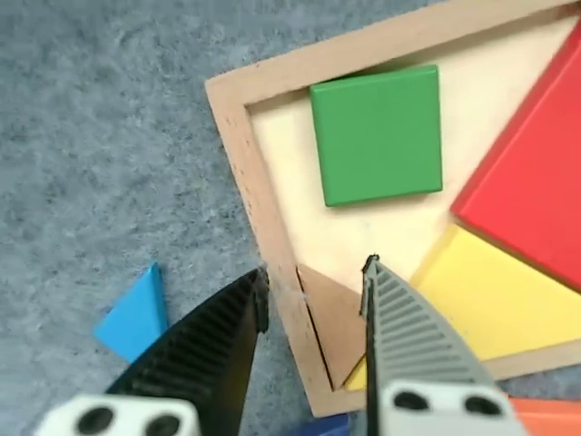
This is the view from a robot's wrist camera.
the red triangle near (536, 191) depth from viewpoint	121 mm
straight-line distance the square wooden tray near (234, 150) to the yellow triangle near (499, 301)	96 mm
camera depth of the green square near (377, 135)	117 mm
